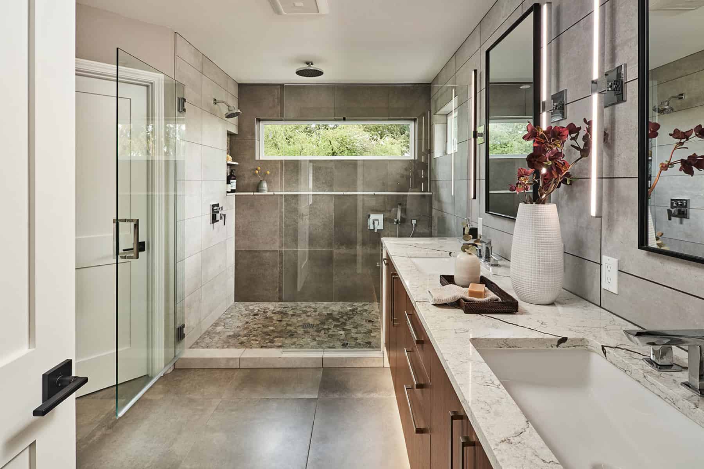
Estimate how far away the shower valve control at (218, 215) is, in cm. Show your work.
Opposite edges: (217, 203), (217, 222)
True size: about 19.8 cm
Apparent size = 222 - 203 = 19 px
Focal length: about 410 px
Distance = focal length * true size / apparent size = 410 * 19.8 / 19 = 427.3 cm
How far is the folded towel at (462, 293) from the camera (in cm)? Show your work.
Opposite edges: (431, 301), (499, 297)
True size: about 24.4 cm
Apparent size = sqrt((499 - 431)^2 + (301 - 297)^2) = 68 px
Distance = focal length * true size / apparent size = 410 * 24.4 / 68 = 147.1 cm
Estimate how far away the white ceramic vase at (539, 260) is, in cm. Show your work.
Opposite edges: (536, 203), (536, 304)
True size: about 36.1 cm
Apparent size = 304 - 203 = 101 px
Distance = focal length * true size / apparent size = 410 * 36.1 / 101 = 146.5 cm
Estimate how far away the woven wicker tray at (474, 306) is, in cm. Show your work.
Opposite edges: (439, 276), (518, 310)
True size: about 29.1 cm
Apparent size = sqrt((518 - 439)^2 + (310 - 276)^2) = 86 px
Distance = focal length * true size / apparent size = 410 * 29.1 / 86 = 138.7 cm
